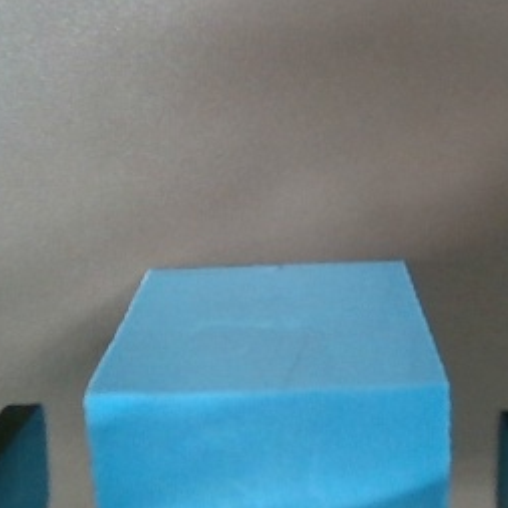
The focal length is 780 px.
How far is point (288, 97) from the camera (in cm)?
17.7
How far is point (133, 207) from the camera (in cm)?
18.0
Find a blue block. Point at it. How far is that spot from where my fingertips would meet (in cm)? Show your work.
Where the fingertips would meet: pixel (279, 426), depth ≈ 16.4 cm
Blue block: pixel (270, 402), depth ≈ 12.6 cm
Ahead = object depth - fingertip depth = 12.6 - 16.4 = -3.8 cm
Right of the fingertips ≈ 0.1 cm
Down from the fingertips ≈ -1.8 cm
Distance = √(ahead² + right² + down²) = √((-3.8)² + 0.1² + (-1.8)²) = 4.2 cm
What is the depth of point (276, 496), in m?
0.128
